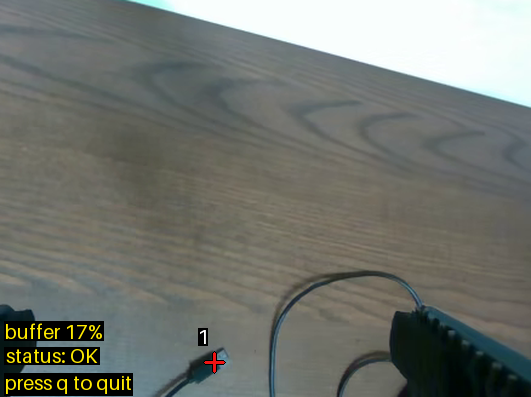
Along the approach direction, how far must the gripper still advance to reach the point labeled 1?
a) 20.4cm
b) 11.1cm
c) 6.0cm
a

